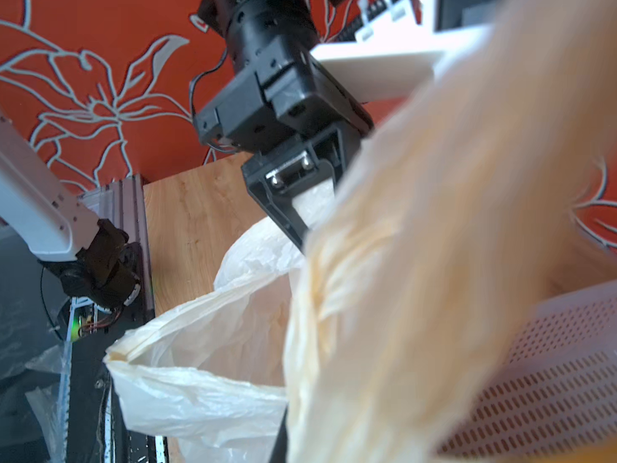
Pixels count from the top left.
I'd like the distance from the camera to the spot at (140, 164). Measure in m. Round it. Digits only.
0.69
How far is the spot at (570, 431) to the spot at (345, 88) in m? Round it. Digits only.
0.44
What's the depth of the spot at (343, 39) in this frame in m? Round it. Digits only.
0.14
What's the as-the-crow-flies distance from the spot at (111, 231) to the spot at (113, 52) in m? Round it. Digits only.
0.35
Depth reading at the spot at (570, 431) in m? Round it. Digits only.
0.33
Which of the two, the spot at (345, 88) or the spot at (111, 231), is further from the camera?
spot at (111, 231)
